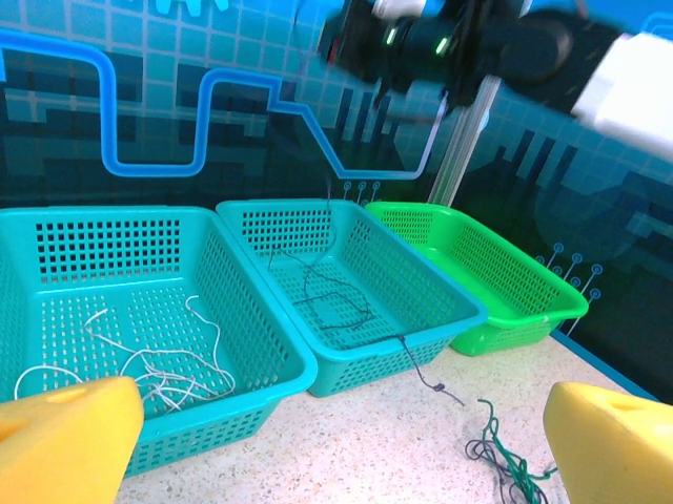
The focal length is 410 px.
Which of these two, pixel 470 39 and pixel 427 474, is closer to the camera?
pixel 470 39

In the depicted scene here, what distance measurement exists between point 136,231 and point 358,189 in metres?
0.407

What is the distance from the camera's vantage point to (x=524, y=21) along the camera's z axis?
26.4cm

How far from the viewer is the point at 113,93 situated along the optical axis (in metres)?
0.480

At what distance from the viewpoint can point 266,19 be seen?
1.763 ft

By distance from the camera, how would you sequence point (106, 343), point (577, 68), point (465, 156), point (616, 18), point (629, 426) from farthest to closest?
point (465, 156) > point (616, 18) > point (106, 343) > point (577, 68) > point (629, 426)

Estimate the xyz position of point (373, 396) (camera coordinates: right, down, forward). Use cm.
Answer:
(4.5, 17.6, 49.6)

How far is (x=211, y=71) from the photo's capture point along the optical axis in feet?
1.740

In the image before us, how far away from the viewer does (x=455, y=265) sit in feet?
2.815

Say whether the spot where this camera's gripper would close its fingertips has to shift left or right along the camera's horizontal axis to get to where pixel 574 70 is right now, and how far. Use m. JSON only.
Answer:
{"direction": "right", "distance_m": 0.150}

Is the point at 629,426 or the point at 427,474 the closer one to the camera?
the point at 629,426

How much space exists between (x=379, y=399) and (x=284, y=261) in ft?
0.973

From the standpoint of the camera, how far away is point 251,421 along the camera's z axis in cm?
37.2

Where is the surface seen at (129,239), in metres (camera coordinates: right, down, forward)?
(-0.274, -0.015, 0.541)

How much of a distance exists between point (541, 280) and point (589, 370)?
16.1 centimetres

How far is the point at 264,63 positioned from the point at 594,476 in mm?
594

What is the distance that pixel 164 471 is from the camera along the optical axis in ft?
1.175

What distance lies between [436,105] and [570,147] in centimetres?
25.2

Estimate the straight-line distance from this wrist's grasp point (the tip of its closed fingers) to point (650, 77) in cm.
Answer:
27.7

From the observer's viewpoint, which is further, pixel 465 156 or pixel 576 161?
pixel 465 156

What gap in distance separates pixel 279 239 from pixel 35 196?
33.7 centimetres

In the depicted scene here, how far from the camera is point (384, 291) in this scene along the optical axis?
2.159 ft

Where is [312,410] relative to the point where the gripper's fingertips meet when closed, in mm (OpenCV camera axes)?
(-28, 143, 363)

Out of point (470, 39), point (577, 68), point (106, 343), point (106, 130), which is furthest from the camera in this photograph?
point (106, 130)

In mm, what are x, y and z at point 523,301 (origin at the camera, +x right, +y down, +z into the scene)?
(338, 91, 737)

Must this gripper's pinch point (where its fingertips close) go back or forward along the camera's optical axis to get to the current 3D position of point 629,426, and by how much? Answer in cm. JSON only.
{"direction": "back", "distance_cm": 2.4}

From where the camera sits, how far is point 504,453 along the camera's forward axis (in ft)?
1.461
